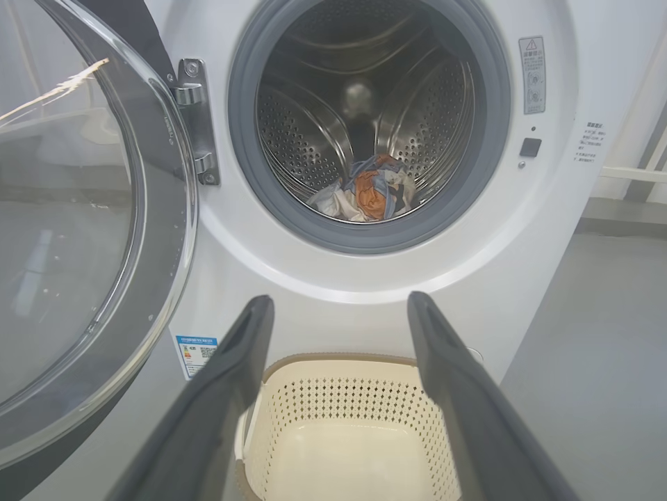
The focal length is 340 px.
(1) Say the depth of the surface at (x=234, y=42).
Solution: around 344 mm
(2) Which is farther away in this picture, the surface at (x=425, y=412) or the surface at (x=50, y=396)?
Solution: the surface at (x=425, y=412)
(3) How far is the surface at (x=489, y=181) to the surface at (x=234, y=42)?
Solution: around 338 mm
